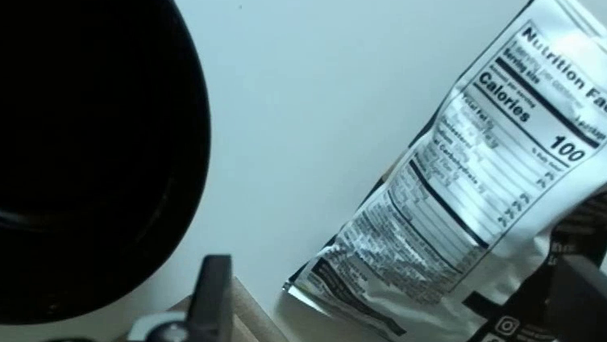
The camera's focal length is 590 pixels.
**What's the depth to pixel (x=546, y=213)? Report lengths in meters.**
0.216 meters or so.

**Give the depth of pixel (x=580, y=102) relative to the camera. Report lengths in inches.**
Pixel (x=580, y=102) sits about 8.7 inches away.

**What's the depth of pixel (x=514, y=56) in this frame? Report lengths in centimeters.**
22.6 centimeters or so.

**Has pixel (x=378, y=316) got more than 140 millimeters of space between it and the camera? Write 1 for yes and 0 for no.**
1

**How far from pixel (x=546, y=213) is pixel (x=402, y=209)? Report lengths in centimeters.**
Just about 5.5 centimeters.

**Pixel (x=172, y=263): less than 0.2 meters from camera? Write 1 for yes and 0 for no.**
0

